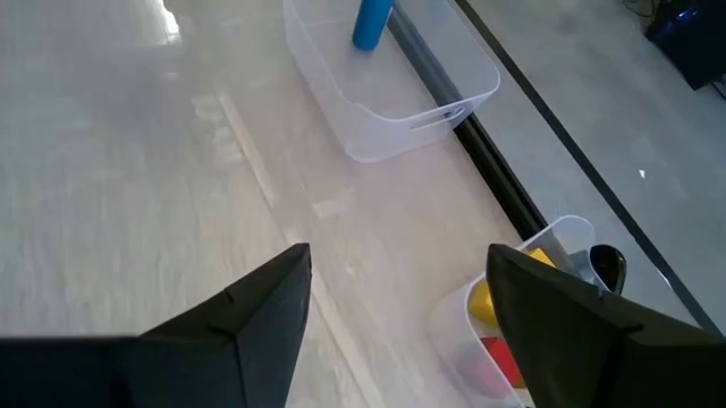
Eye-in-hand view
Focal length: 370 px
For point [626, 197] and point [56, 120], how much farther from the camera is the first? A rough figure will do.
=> 1.31 m
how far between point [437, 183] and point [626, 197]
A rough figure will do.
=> 1.66 m
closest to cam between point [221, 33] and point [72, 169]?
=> point [72, 169]
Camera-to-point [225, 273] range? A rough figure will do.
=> 0.28 m
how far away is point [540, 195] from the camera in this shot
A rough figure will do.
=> 1.49 m
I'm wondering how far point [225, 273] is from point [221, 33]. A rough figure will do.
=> 0.24 m
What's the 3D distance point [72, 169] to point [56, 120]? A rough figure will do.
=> 0.05 m
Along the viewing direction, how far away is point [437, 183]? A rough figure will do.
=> 0.36 m
